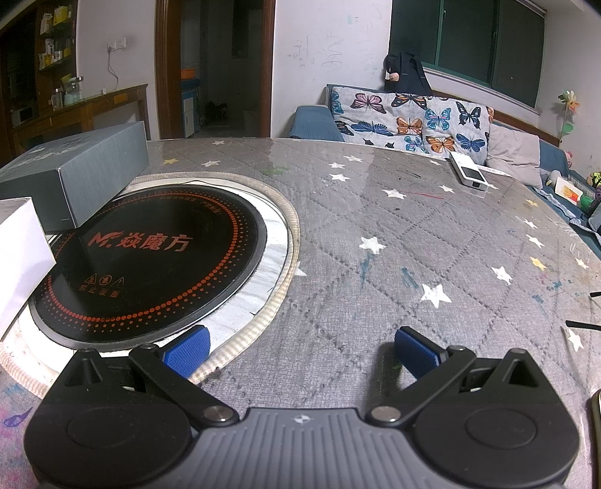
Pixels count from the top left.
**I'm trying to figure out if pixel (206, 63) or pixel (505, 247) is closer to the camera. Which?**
The nearer one is pixel (505, 247).

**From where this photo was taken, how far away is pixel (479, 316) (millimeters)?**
Maybe 163 millimetres.

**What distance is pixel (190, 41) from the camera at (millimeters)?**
Estimated at 2700 millimetres.

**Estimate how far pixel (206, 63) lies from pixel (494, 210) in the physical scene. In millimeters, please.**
Somewhere around 3901 millimetres.

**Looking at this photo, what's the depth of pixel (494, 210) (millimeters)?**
Somewhere near 311 millimetres.

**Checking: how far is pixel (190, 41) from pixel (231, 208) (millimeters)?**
3746 millimetres or so.

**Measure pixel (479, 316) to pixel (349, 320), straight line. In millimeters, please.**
Roughly 94 millimetres in a straight line.

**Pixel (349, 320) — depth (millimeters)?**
Roughly 162 millimetres.

